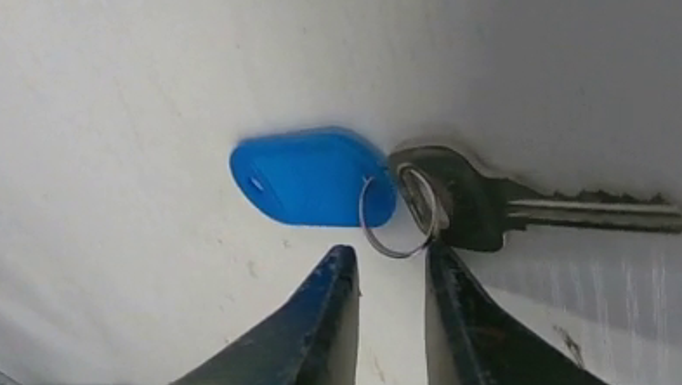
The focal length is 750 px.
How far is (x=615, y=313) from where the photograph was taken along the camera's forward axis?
0.423 ft

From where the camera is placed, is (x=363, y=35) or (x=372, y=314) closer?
(x=363, y=35)

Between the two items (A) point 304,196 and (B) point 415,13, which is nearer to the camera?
(B) point 415,13

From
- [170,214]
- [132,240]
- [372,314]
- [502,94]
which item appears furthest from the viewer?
[132,240]

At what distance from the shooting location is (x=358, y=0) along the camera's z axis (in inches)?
4.67

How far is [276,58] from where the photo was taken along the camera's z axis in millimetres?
141

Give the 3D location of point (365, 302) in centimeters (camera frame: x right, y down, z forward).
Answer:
(0.6, 2.6, 18.0)

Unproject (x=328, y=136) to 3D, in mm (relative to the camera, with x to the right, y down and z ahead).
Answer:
(-2, -11, 145)

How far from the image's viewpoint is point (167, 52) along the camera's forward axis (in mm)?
163

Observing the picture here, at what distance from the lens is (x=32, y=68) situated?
0.208 meters

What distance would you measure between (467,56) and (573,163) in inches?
0.92

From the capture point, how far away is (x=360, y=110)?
5.34 inches

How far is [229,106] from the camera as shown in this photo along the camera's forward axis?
0.161 metres

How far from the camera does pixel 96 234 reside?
0.860ft

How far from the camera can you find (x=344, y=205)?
0.156 m

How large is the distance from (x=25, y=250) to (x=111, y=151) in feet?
0.459

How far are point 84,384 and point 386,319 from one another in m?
0.304

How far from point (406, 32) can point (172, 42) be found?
0.204 feet

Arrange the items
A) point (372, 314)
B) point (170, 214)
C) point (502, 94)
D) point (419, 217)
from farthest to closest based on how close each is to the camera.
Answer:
point (170, 214) > point (372, 314) > point (419, 217) > point (502, 94)

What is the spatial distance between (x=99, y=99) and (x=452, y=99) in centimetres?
11.0

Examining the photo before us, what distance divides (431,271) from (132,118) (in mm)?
98

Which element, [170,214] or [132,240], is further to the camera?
[132,240]

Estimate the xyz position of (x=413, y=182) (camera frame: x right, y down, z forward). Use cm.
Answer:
(1.3, -0.2, 13.6)
